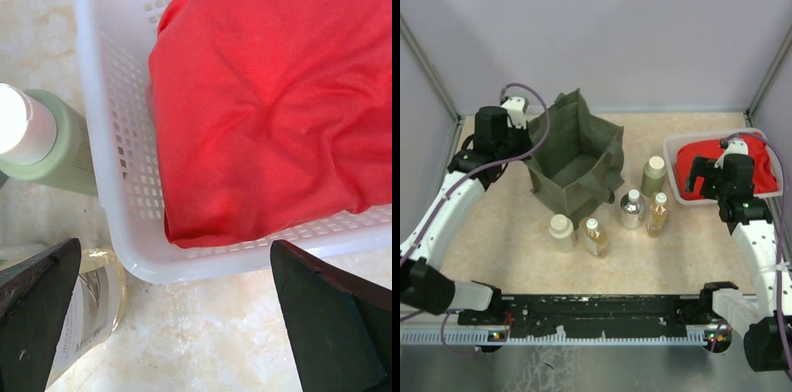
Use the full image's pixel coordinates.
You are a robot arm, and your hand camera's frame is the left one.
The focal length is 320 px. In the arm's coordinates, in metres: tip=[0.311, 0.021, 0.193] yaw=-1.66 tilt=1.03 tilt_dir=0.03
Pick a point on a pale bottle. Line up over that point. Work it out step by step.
Pale bottle: at (28, 140)
Where the gripper would land: (200, 243)
Gap right in the image ≈ -0.102 m
Gap up in the image ≈ 0.065 m
Image right, in the arm's axes = (cos(yaw), sin(yaw)) = (cos(-1.66), sin(-1.66)) = (-0.089, -0.996)
Image up, in the arm's axes = (-sin(yaw), cos(yaw)) = (0.996, -0.089)
Move = gap right × image right + gap up × image up = -0.102 × (-0.089, -0.996) + 0.065 × (0.996, -0.089) = (0.074, 0.096) m
New position = tip + move = (0.311, 0.021) + (0.074, 0.096) = (0.385, 0.117) m
Length of the move = √(0.074² + 0.096²) = 0.121 m
Lined up already (within 0.02 m)? 0.121 ≥ 0.02, so no
